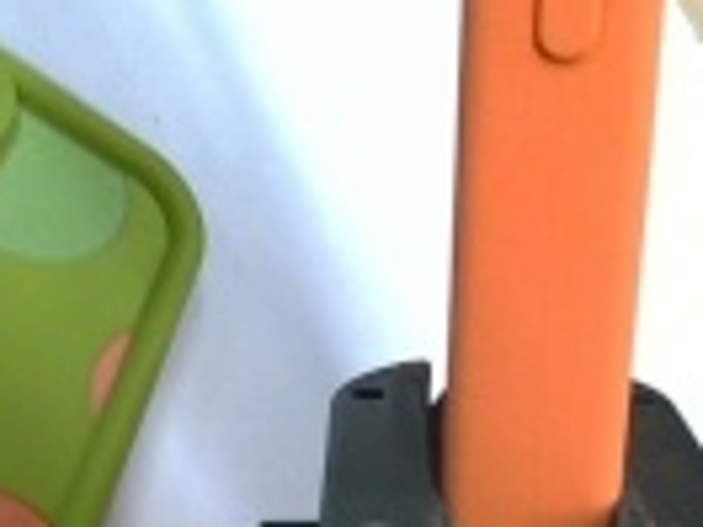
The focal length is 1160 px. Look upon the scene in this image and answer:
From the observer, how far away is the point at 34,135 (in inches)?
6.98

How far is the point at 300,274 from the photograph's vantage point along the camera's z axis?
215 millimetres

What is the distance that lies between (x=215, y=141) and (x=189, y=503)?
0.074 metres

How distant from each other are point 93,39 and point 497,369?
6.00 inches

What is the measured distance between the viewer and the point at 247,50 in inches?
9.39

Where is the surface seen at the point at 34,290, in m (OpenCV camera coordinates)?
(-0.044, 0.004, 0.163)

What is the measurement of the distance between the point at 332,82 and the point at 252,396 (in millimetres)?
85

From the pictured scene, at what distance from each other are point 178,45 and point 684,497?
6.54 inches

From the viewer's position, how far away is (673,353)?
0.942ft

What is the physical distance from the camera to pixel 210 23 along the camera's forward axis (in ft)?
0.772

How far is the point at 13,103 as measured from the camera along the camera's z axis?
17.3 cm

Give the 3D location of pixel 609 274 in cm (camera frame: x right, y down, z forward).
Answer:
(1.7, 0.1, 7.6)

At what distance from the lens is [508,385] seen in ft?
0.255

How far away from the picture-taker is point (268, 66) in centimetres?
24.0

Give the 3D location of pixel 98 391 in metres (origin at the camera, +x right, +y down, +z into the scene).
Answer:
(-0.035, 0.018, 0.161)

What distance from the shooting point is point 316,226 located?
225mm
